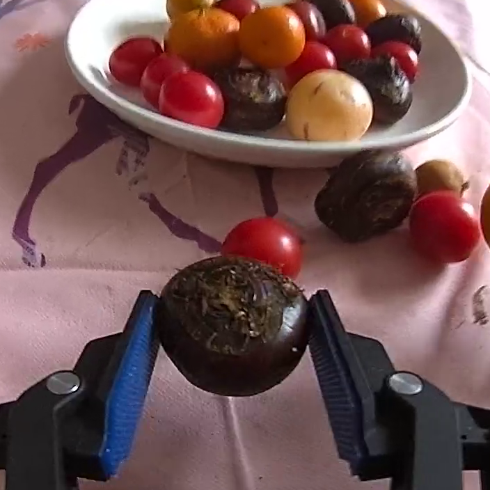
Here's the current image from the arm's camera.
<question>When a scanner sweeps this picture from top to bottom, does it reach the dark wrinkled fruit at 229,315 later than the red tomato at 264,239?</question>
<answer>yes</answer>
<question>If you covered the left half of this photo with your hand, would most of the white plate at 132,7 still be visible?</question>
<answer>no</answer>
